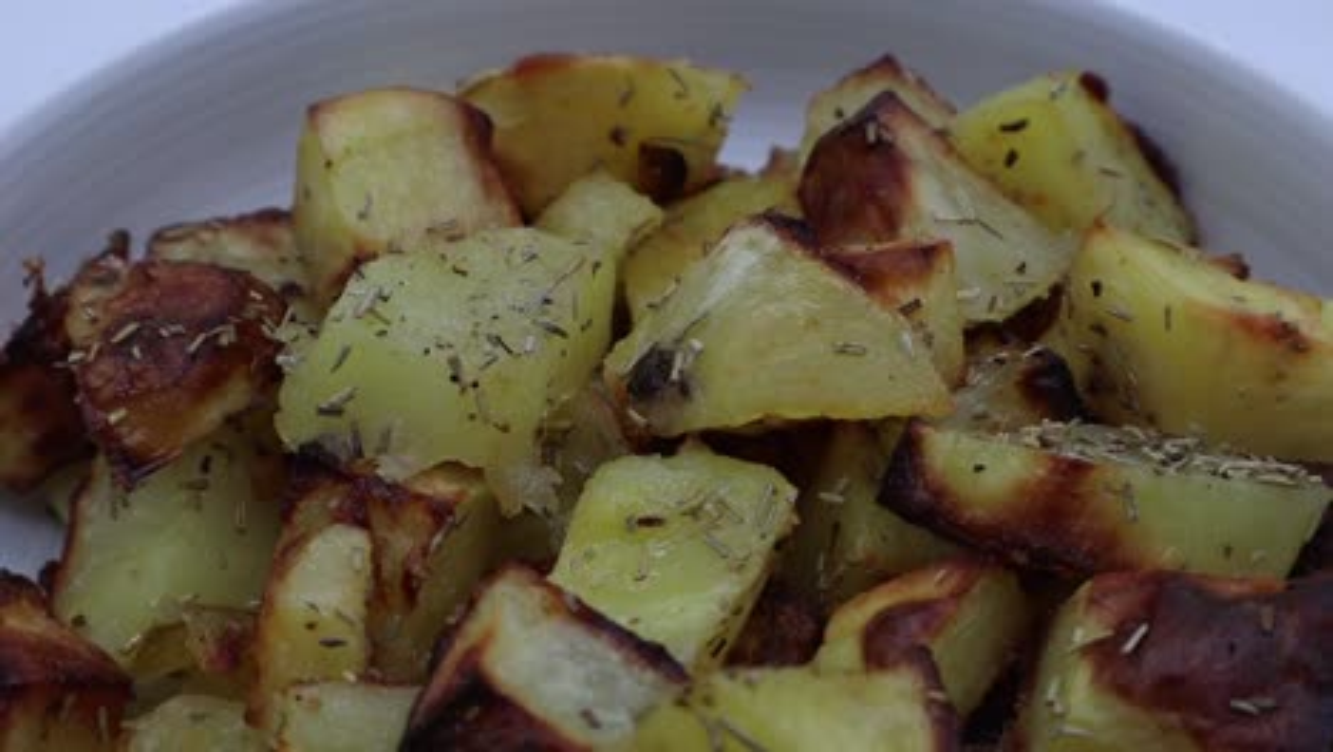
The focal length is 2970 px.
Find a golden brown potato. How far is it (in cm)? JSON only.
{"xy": [605, 123], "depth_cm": 32.6}
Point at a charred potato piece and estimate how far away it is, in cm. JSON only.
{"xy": [465, 348], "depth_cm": 28.4}
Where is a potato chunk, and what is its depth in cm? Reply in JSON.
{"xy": [770, 343], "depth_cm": 27.9}
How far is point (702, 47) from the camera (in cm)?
37.0
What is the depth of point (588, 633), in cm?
25.6
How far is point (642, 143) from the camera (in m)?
0.328
